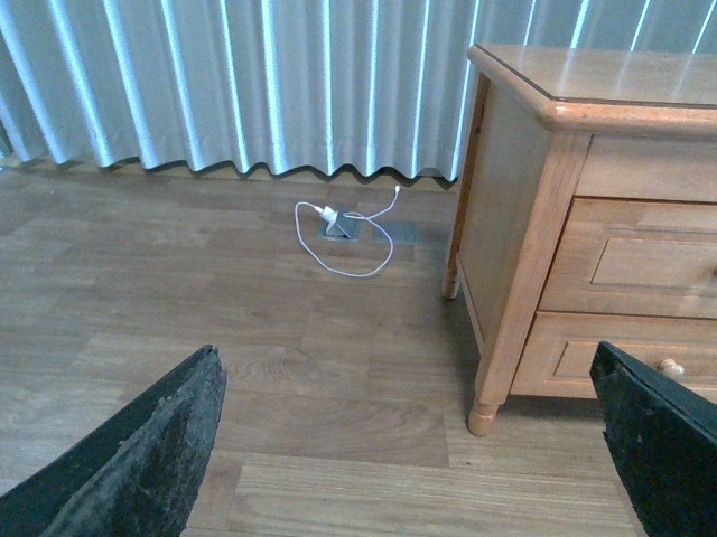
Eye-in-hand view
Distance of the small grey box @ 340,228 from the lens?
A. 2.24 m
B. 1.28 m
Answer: B
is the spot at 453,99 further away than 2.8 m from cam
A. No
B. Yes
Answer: A
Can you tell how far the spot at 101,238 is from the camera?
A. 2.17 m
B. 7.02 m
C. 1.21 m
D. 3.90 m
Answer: C
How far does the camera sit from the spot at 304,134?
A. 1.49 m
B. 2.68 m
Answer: A
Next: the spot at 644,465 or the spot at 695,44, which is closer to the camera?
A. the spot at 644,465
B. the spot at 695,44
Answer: A
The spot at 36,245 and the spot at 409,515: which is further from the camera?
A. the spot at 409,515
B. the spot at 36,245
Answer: B
